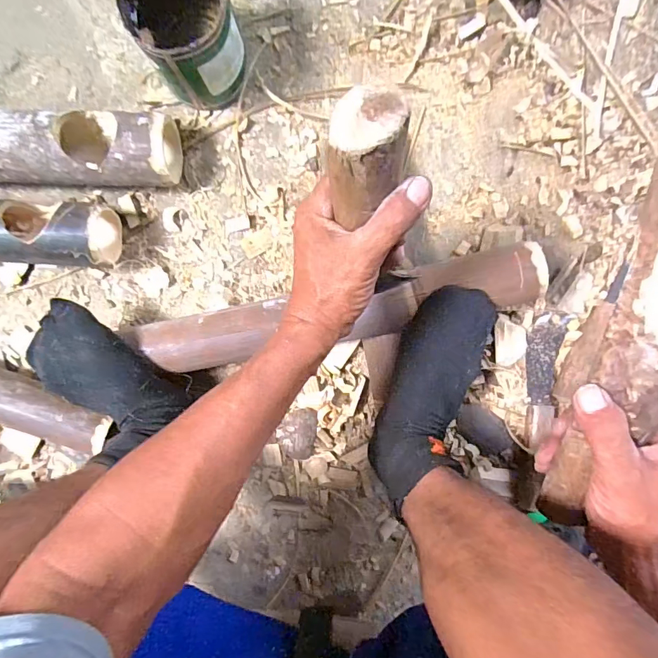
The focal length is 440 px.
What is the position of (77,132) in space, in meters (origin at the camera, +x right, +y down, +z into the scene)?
(-0.267, -0.202, 0.491)

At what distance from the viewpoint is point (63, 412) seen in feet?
1.606

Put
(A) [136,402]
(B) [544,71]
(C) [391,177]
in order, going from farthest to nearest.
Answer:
(B) [544,71] > (A) [136,402] > (C) [391,177]

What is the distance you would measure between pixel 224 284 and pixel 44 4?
0.365m

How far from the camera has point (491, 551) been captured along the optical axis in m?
0.256

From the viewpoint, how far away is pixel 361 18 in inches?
21.04

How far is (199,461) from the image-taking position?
0.269 metres

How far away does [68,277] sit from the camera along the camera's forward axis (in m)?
0.547

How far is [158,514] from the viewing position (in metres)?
0.252

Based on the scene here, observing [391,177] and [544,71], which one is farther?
[544,71]

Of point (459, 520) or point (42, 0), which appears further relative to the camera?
point (42, 0)

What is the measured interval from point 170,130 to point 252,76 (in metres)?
0.110

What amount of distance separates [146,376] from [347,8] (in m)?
0.461

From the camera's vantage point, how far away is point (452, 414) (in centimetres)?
45.1

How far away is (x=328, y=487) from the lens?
0.552 m

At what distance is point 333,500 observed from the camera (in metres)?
0.556

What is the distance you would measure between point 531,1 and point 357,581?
0.712 m

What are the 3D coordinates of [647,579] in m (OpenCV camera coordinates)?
(0.203, 0.161, 0.265)

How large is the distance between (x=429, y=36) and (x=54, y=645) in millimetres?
624

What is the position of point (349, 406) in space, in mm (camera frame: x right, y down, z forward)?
(25, 100, 537)

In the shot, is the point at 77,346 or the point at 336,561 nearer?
the point at 77,346

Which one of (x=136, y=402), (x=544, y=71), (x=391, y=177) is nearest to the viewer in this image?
(x=391, y=177)

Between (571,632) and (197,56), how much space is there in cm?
51.5
